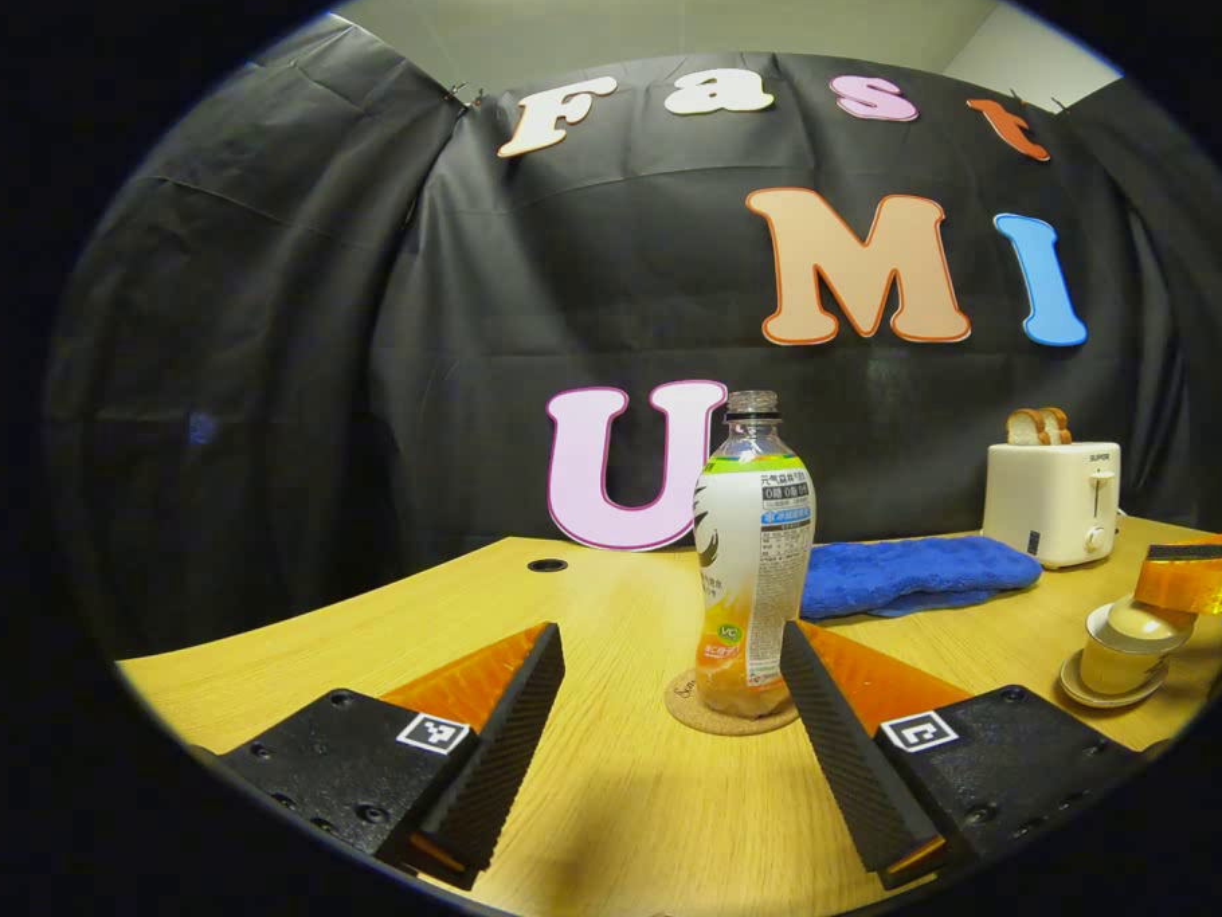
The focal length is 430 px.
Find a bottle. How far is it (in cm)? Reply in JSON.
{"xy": [755, 498], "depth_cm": 17.5}
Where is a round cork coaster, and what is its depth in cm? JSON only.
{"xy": [689, 710], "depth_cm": 20.4}
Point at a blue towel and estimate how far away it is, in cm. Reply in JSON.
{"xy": [892, 579], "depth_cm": 32.5}
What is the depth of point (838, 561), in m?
0.405
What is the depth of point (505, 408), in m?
0.670
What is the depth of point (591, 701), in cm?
21.8
